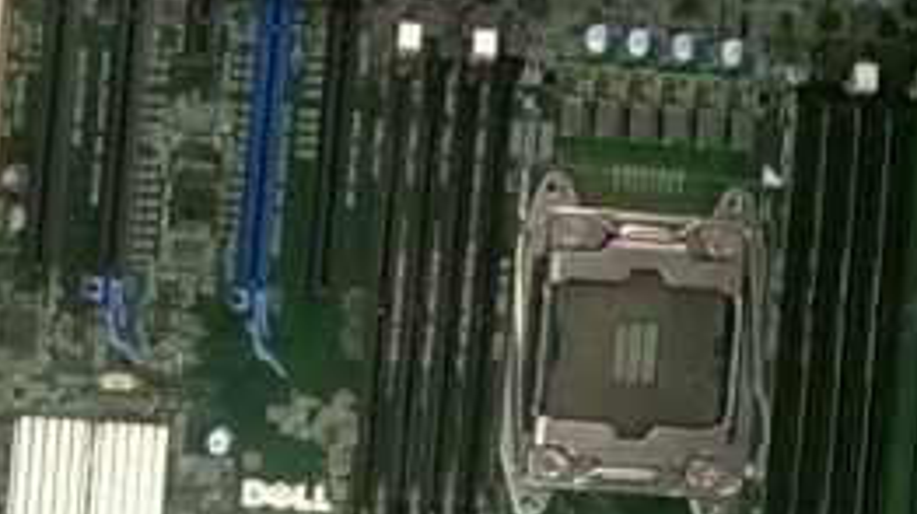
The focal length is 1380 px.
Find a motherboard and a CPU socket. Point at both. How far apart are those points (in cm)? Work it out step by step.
Motherboard: pixel (414, 225), depth ≈ 40.8 cm
CPU socket: pixel (631, 389), depth ≈ 41.1 cm
Offset across the image ≈ 8.1 cm
Depth offset = 41.1 - 40.8 = 0.3 cm
Total distance = sqrt(offset across the image^2 + depth offset^2) = sqrt(8.1^2 + 0.3^2) = 8.1 cm
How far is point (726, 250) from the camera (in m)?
0.415
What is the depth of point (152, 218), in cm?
40.4
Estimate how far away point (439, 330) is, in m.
0.408
